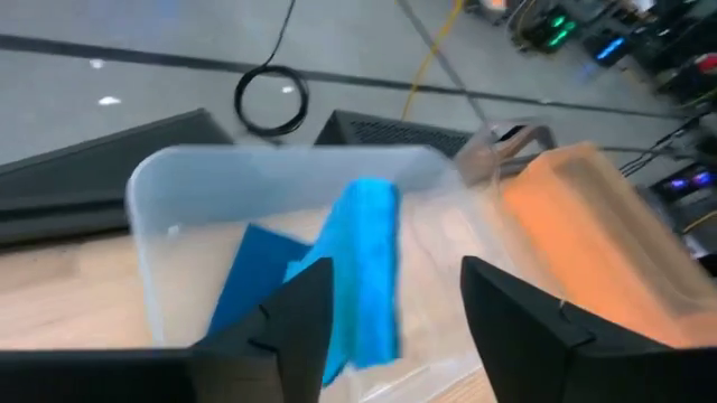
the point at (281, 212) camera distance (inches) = 10
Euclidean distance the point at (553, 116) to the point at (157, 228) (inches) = 134
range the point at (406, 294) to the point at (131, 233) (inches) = 7
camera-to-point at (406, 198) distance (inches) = 12
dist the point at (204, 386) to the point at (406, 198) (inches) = 10
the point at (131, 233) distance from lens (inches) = 8
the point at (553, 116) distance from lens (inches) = 119
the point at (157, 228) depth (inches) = 8
